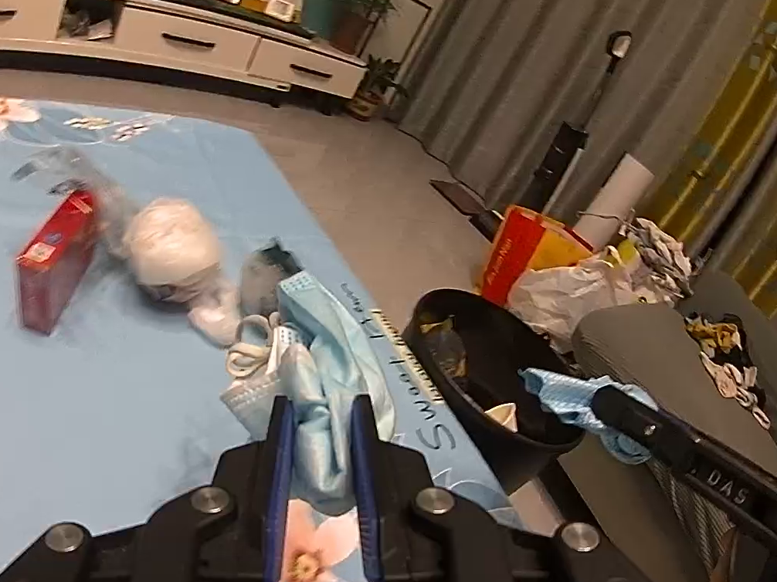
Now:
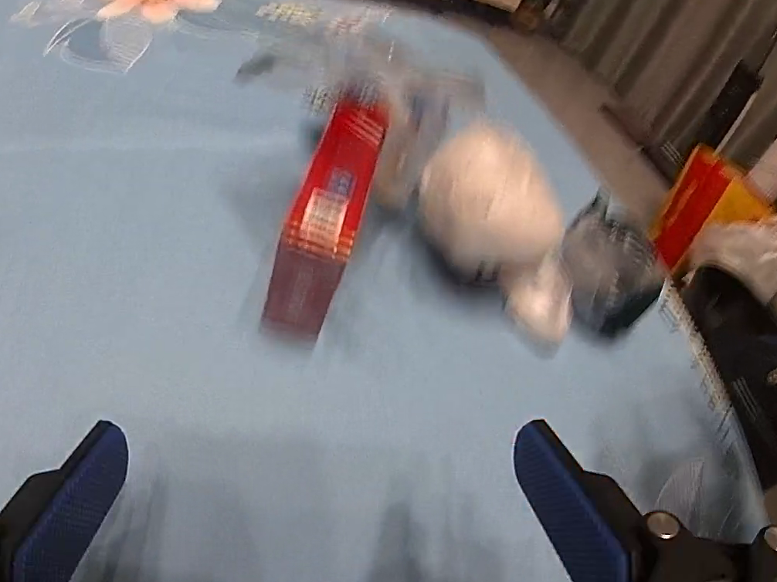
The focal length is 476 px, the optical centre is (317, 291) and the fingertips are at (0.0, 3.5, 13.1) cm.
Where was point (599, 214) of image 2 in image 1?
[262, 249]
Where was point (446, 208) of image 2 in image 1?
[128, 250]
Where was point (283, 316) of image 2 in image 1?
[27, 316]
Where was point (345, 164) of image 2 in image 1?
[60, 226]
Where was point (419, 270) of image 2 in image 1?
[129, 296]
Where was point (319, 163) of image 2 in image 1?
[45, 227]
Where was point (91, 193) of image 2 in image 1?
out of view
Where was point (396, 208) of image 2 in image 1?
[123, 260]
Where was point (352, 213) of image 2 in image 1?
[55, 251]
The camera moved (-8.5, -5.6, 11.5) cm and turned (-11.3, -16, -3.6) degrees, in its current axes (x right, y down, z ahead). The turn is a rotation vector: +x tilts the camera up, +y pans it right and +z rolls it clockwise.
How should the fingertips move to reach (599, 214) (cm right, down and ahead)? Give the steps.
Same point in image 1: (262, 249)
Lens distortion: too large to triangulate
Estimated depth ≈ 21.2 cm
Right of the camera ≈ 14.6 cm
Down from the camera ≈ -4.0 cm
From the fingertips = (right, down, depth) - fingertips = (14.6, -4.0, 21.2) - (0.0, 3.5, 13.1) = (14.6, -7.5, 8.1) cm
Would closing now pinch that exact spot? no
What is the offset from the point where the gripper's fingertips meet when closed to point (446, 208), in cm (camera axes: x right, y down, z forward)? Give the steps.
Same point in image 1: (128, 250)
Lens distortion: too large to triangulate
Estimated depth ≈ 18.1 cm
Right of the camera ≈ 5.1 cm
Down from the camera ≈ -3.3 cm
From the fingertips = (right, down, depth) - fingertips = (5.1, -3.3, 18.1) - (0.0, 3.5, 13.1) = (5.1, -6.8, 5.0) cm
Would closing now pinch that exact spot? no
